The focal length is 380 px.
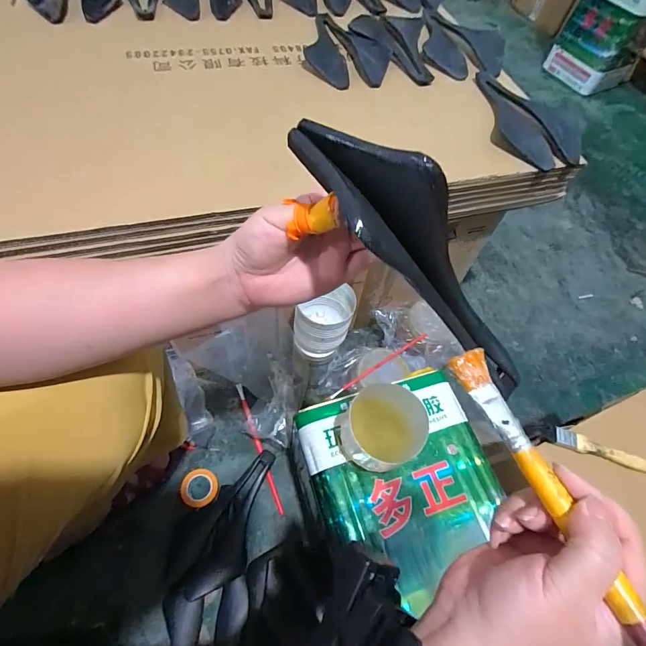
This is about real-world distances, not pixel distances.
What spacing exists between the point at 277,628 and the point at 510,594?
52.2 cm

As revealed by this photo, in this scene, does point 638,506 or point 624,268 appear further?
point 624,268

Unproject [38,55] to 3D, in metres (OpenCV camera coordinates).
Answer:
(-0.453, -0.425, 0.599)

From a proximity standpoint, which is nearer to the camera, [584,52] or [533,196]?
[533,196]

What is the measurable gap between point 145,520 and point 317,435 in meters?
0.36

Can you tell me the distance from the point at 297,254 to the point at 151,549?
23.06 inches

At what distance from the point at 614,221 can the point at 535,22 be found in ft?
3.73

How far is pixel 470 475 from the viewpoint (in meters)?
0.47

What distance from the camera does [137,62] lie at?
586 millimetres

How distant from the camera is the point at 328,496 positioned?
1.510 feet

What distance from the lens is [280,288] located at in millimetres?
285

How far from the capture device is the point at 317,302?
0.65 metres

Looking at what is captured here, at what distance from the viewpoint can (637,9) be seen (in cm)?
117.4

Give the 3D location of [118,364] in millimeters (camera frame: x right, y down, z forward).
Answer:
(-183, 37, 336)

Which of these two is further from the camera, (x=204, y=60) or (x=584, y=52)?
(x=584, y=52)

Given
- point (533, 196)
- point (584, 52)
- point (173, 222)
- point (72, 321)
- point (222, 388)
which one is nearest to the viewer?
point (72, 321)

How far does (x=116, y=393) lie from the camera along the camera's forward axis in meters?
0.34

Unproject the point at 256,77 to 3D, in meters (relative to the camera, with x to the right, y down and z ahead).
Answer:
(-0.107, -0.397, 0.608)

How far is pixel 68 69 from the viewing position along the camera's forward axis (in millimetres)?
591

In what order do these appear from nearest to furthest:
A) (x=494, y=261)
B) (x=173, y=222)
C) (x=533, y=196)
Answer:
(x=173, y=222) < (x=533, y=196) < (x=494, y=261)

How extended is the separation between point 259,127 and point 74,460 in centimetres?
55.8

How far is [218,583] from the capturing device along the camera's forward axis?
22.90 inches

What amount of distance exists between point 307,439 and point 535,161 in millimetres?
506
